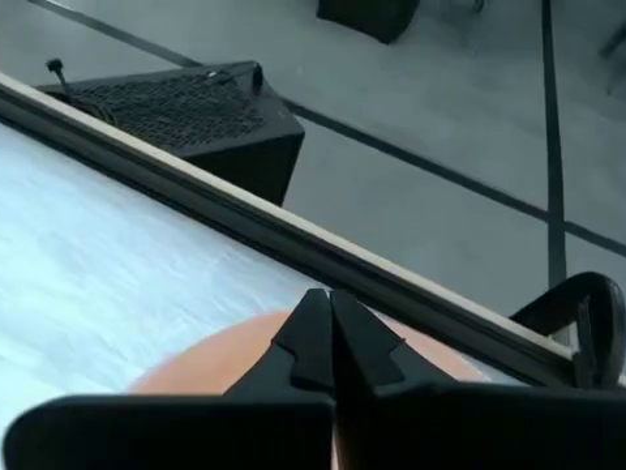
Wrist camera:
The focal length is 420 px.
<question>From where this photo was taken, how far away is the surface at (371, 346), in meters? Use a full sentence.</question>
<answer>Seen from the camera, the surface at (371, 346) lies at a depth of 0.074 meters.</answer>
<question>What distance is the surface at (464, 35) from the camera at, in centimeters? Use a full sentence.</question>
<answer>Seen from the camera, the surface at (464, 35) lies at a depth of 271.8 centimeters.</answer>
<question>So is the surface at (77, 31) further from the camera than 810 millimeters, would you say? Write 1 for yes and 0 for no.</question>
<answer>1</answer>
